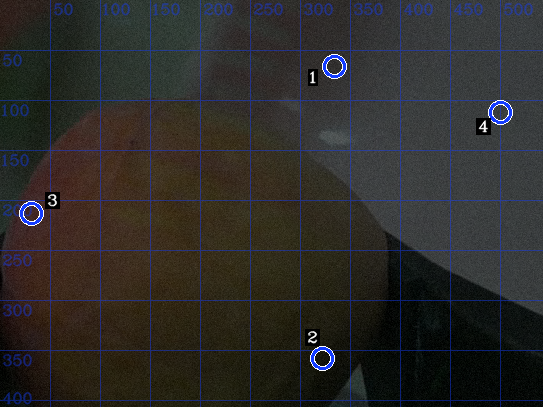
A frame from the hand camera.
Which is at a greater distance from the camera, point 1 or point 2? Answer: point 1
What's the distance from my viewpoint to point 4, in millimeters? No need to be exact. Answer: 259
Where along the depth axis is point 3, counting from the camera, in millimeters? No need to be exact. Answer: 102
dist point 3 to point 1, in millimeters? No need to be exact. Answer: 201
